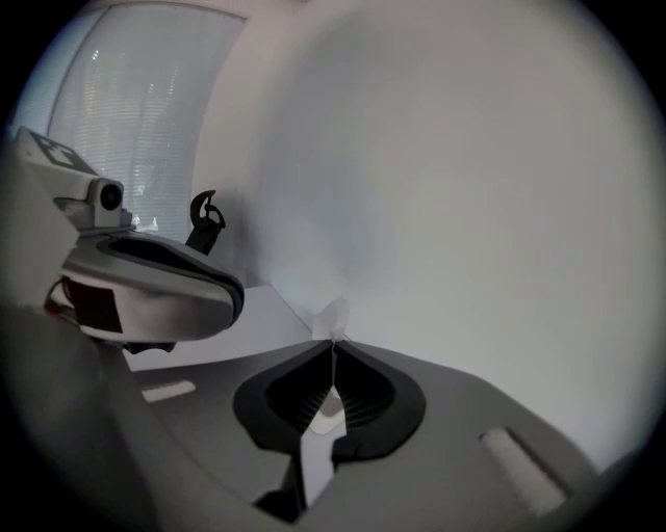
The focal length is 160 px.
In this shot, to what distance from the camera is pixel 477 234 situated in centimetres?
12.5

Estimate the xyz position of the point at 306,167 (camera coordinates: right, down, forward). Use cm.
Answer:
(-6.1, -21.4, 31.5)

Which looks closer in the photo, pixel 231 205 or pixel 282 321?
pixel 282 321

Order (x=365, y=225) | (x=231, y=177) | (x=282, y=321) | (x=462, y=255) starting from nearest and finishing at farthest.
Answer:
(x=462, y=255), (x=365, y=225), (x=282, y=321), (x=231, y=177)

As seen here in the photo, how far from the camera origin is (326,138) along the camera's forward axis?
0.262m

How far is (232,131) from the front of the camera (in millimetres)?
681

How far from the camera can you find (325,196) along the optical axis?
0.280 m

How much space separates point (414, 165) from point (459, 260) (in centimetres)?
12.3

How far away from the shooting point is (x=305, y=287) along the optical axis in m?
0.354

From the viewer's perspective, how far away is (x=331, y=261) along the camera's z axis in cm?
28.4

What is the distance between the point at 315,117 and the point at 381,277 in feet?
1.217

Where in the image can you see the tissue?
[334,316]

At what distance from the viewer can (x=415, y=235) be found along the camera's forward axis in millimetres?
174

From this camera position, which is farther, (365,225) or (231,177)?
(231,177)

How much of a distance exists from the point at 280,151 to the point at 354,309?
1.588 feet

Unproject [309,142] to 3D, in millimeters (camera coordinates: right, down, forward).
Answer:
(-55, -273, 301)

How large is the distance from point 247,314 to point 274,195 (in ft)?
1.143

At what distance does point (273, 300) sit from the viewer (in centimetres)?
40.9
